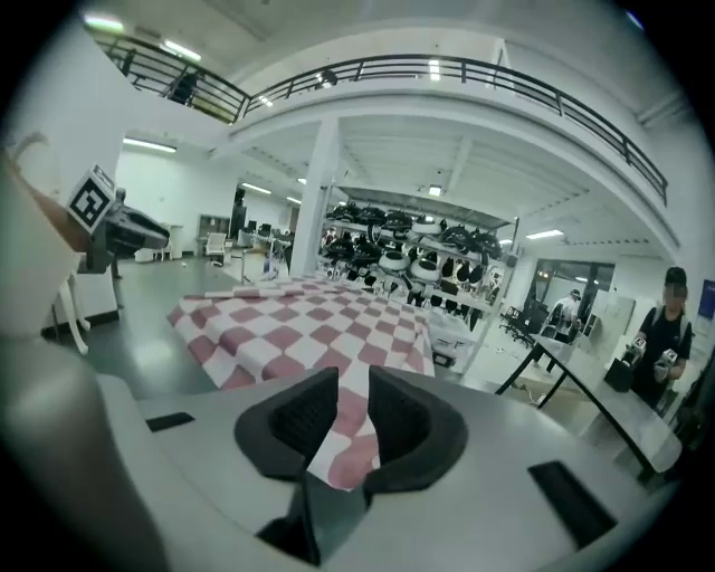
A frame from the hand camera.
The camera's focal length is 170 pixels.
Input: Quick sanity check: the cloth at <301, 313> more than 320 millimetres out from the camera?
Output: yep
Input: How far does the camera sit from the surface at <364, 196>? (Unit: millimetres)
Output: That's 1957 millimetres.
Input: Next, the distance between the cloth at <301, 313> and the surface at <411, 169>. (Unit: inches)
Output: 133.6 inches
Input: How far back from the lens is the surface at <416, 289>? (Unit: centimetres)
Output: The depth is 150.5 centimetres.
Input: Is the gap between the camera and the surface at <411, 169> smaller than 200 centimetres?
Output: nope
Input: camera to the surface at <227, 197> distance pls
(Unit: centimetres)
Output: Somewhere near 369.0 centimetres.
